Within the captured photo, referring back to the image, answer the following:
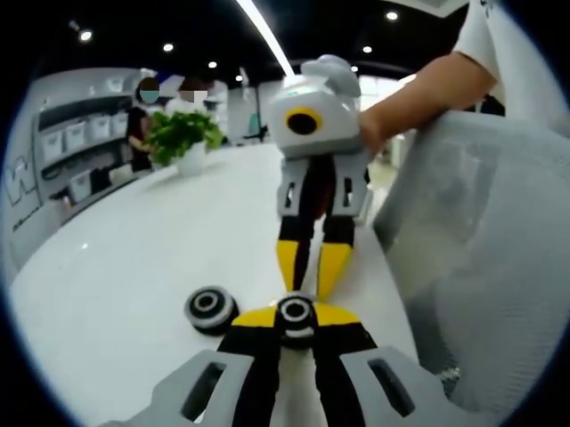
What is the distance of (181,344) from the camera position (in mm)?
107

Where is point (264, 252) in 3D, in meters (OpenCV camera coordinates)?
(-0.030, 0.039, 0.218)

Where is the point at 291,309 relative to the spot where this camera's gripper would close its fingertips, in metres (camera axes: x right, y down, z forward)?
(-0.003, 0.005, 0.008)

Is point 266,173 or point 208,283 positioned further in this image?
point 266,173

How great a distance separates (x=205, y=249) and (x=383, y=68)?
18.578 ft

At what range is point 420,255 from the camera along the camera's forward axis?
7.07 inches

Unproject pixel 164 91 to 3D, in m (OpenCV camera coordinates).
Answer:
(-2.279, -2.312, 2.261)

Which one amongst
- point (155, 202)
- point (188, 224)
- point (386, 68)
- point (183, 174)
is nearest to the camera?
point (188, 224)

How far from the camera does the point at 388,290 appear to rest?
0.491 ft

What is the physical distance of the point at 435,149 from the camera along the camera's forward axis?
17.5cm

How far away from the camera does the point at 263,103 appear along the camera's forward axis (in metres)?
4.410

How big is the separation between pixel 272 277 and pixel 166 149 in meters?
0.724

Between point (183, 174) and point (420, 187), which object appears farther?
point (183, 174)

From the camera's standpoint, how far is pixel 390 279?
161 millimetres

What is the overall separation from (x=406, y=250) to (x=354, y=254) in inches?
2.86

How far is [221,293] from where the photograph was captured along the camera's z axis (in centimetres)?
13.9

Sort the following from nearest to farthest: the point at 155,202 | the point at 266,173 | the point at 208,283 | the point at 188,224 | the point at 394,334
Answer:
the point at 394,334 → the point at 208,283 → the point at 188,224 → the point at 155,202 → the point at 266,173

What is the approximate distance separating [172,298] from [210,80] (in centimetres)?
481.0

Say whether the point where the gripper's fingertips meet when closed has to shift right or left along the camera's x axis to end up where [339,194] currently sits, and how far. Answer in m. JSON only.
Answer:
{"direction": "right", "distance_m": 0.035}

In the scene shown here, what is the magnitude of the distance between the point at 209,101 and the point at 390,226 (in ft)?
14.355

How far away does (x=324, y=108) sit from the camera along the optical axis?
4.62 inches

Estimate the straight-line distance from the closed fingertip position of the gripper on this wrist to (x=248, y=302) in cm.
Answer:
5.6

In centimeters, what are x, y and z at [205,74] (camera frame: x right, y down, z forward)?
(-196.1, -333.5, 308.4)

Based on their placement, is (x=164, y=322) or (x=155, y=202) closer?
(x=164, y=322)

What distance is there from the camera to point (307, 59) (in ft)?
10.771

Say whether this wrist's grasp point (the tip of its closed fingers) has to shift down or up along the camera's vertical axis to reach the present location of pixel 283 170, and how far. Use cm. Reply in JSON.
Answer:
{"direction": "up", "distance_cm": 10.6}

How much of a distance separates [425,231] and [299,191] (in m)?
0.156
